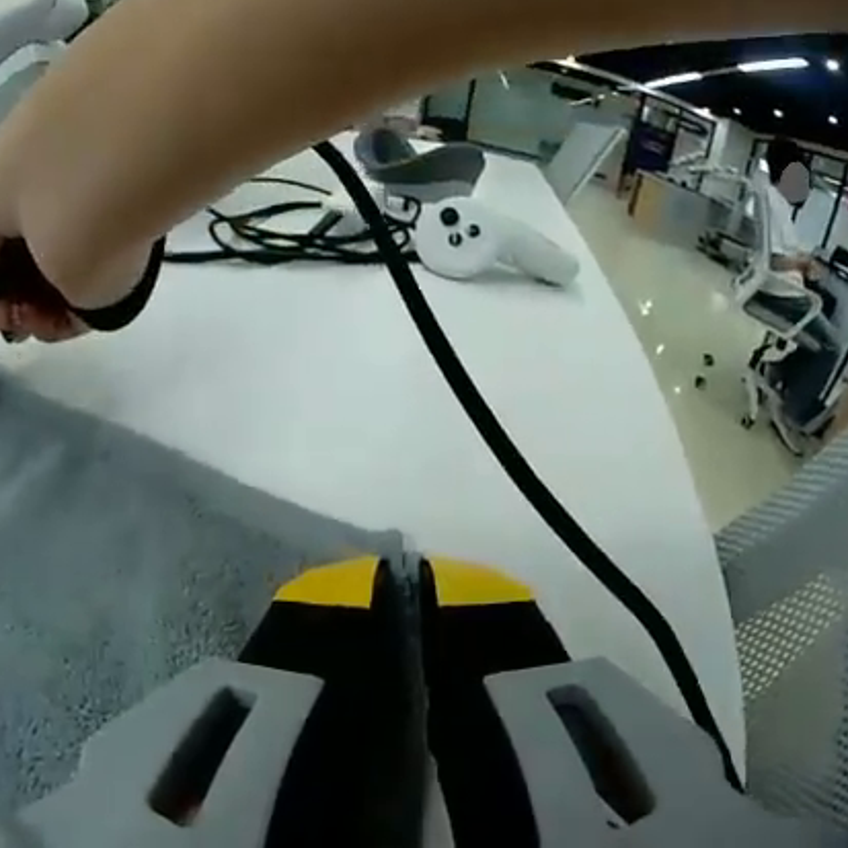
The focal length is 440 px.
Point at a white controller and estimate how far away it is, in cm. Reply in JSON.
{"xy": [465, 237], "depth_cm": 31.6}
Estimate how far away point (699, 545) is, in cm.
14.6
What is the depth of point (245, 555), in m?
0.120
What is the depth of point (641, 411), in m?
0.221
